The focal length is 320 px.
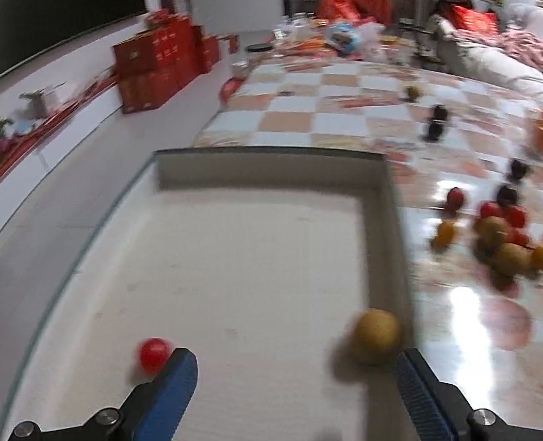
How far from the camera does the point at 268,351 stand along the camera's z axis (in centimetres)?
16.0

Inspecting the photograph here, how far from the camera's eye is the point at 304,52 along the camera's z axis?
923mm

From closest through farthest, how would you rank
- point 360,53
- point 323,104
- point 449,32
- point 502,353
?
point 502,353 → point 323,104 → point 360,53 → point 449,32

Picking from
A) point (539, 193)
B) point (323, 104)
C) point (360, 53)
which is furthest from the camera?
point (360, 53)

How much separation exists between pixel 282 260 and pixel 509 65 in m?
1.881

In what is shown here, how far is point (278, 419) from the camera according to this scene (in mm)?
130

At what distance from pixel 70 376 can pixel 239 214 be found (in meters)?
0.171

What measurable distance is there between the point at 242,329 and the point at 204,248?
74mm

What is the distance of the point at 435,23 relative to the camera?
6.871 ft

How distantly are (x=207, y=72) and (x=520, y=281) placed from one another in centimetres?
291.7

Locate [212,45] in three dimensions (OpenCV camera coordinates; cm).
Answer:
(-58.0, -169.0, 269.3)

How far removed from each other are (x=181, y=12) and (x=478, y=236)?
13.154ft

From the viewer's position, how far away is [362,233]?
0.732ft

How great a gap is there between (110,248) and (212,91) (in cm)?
221.8

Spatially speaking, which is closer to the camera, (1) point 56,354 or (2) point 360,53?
(1) point 56,354

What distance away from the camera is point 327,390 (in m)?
0.140

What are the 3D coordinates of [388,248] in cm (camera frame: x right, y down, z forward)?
(8.1, 1.8, 21.0)

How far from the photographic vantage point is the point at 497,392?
0.413 feet

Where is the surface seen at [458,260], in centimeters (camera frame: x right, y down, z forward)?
(13.6, 2.5, 20.2)

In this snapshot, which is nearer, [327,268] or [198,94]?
[327,268]

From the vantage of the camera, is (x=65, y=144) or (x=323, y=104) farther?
(x=65, y=144)

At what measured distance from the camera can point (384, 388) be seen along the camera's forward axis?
13.6 centimetres

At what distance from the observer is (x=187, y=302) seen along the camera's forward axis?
189 millimetres
